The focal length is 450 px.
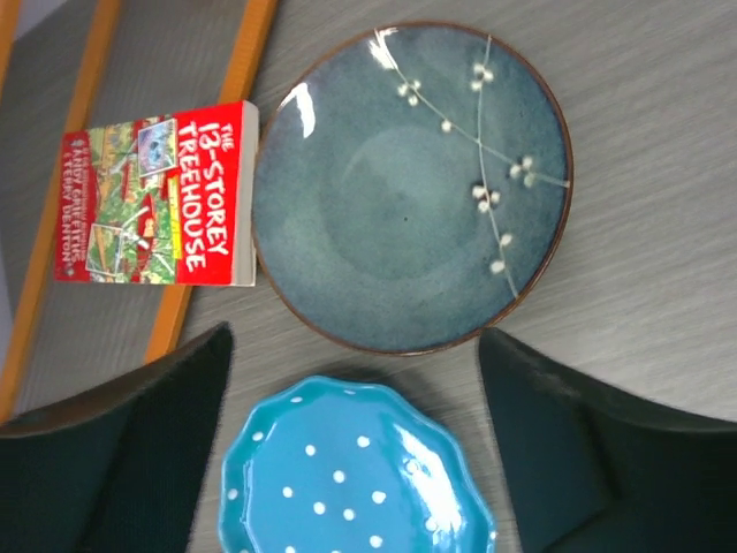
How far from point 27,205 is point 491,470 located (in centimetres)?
49.8

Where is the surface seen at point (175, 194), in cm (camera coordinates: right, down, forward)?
(-14.2, -6.2, 32.9)

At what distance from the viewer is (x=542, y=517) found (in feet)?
0.32

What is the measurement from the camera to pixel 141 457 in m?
0.09

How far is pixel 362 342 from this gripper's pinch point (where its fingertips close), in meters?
0.14

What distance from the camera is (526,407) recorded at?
0.352 ft

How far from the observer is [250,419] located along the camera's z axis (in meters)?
0.32

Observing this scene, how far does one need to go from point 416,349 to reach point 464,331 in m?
0.03

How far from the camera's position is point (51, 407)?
0.08 m

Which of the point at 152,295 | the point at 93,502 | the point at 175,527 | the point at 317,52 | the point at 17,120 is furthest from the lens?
the point at 17,120

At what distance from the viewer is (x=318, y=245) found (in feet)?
1.07

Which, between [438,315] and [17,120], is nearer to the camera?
[438,315]

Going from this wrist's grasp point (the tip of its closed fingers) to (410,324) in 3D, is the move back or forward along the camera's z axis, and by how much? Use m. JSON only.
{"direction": "forward", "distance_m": 0.138}

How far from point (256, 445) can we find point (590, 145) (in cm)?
29.9

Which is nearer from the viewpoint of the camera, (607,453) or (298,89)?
(607,453)

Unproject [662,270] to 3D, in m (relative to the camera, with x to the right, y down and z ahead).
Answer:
(0.164, -0.005, 0.251)

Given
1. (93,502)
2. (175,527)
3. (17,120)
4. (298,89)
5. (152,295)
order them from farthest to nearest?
(17,120) → (152,295) → (298,89) → (175,527) → (93,502)

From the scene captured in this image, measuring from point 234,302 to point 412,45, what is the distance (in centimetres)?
22.7

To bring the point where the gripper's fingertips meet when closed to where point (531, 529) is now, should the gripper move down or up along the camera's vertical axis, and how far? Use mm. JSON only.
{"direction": "down", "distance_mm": 41}

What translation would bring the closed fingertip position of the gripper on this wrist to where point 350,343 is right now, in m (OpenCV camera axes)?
(-0.009, 0.024, 0.144)

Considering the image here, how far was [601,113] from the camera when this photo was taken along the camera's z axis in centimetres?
26.6

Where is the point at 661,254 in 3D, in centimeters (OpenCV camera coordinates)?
(16.4, -1.4, 25.2)

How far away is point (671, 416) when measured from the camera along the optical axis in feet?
0.24

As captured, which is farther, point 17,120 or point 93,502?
point 17,120

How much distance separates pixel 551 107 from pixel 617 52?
0.06 meters

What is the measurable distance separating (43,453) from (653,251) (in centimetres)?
28.4

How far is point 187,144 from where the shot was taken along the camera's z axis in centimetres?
32.8
